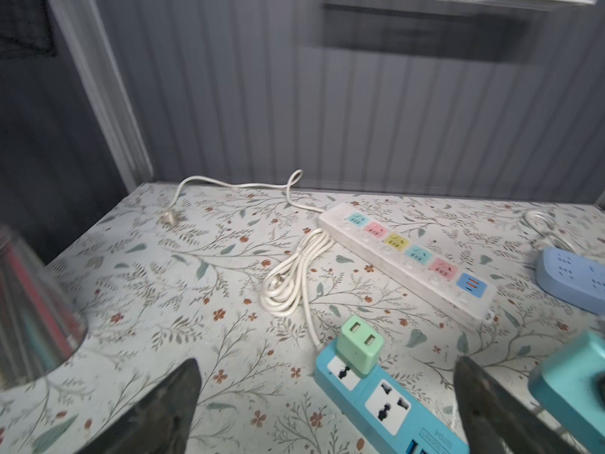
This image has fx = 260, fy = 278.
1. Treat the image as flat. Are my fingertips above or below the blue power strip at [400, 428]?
In the image, the fingertips are above the blue power strip at [400, 428].
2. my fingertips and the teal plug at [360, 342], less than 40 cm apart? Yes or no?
Yes
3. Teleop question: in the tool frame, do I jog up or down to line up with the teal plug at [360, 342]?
To aim directly at the teal plug at [360, 342], the end effector must shift, in its own frame, down.
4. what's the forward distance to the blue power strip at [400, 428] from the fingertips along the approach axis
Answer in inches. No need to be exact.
3 in ahead.
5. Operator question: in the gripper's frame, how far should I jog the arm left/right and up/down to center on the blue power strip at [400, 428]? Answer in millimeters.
Move the gripper 69 mm to the right and 170 mm down.
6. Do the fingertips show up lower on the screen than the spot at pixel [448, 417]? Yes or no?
No.
